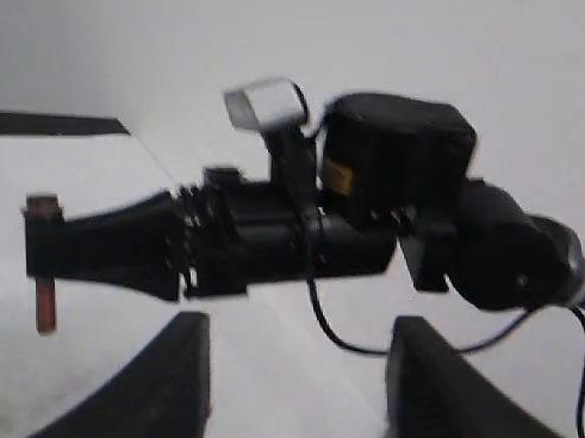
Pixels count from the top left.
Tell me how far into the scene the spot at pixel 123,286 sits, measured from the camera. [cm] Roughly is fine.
29 centimeters.
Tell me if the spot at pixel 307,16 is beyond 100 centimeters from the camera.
No.
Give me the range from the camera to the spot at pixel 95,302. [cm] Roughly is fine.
60 centimeters.
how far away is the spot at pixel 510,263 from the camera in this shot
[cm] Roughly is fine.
33 centimeters.
